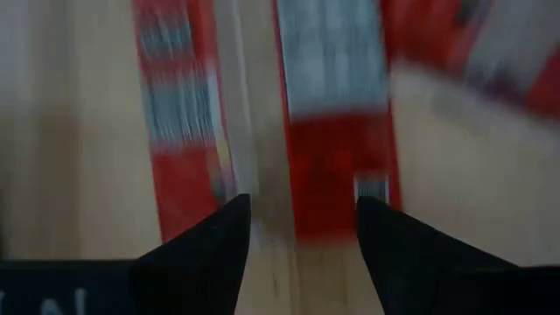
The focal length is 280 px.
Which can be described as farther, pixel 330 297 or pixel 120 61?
pixel 120 61

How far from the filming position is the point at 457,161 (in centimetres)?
10.7

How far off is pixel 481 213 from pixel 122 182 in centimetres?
15.7

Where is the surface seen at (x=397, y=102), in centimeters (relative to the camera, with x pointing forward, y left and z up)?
(11.4, -4.7, 2.3)

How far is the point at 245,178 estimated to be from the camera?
0.125m

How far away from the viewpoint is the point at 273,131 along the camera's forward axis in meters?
0.124

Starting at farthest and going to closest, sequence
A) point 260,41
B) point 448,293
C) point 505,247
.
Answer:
point 260,41 → point 505,247 → point 448,293

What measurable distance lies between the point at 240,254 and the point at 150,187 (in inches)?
2.83

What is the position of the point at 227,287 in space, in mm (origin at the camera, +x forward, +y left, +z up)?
(74, 15, -33)

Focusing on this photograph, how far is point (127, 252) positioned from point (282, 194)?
0.081 metres

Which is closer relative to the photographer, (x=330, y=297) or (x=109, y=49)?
(x=330, y=297)

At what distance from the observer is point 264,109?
0.412 feet

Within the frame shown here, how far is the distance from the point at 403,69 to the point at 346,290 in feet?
0.301

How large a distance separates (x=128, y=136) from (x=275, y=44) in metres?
0.086

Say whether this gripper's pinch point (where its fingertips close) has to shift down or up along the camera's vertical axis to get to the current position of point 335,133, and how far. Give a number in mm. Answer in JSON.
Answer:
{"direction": "up", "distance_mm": 30}

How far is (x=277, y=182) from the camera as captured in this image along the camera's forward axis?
4.79 inches

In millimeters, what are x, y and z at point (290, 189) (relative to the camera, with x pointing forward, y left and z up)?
(120, -3, -12)

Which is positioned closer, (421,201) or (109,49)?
(421,201)

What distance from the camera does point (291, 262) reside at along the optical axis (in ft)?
0.386

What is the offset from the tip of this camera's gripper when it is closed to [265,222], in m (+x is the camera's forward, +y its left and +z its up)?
(0.012, 0.017, -0.008)

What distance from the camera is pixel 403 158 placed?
11.2 cm

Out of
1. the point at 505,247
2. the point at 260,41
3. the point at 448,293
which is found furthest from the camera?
the point at 260,41

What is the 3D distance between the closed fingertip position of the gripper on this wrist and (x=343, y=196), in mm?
16

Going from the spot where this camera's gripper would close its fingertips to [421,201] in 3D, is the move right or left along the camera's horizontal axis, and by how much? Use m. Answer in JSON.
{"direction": "right", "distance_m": 0.044}

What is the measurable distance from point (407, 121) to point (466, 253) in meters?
0.063

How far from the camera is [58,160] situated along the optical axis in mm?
150

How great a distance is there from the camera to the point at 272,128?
0.124m
